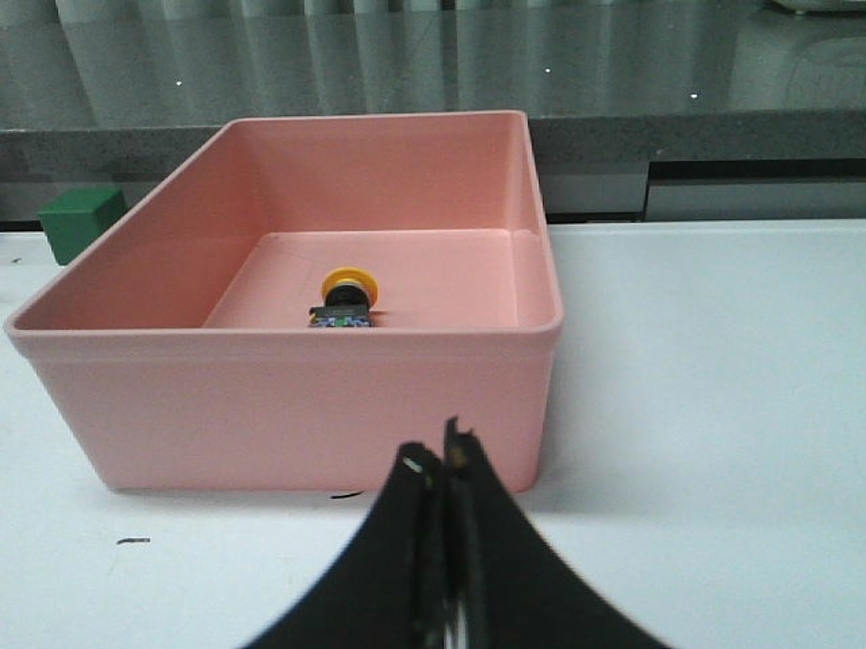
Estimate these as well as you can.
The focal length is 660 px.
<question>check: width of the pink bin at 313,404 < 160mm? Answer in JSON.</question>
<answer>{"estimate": false}</answer>
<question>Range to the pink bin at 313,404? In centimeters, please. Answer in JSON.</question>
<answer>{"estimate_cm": 30}</answer>
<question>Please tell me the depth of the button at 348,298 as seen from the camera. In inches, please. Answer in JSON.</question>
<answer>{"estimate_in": 17}</answer>
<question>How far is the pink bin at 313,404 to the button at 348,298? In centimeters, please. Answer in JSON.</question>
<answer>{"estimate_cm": 14}</answer>
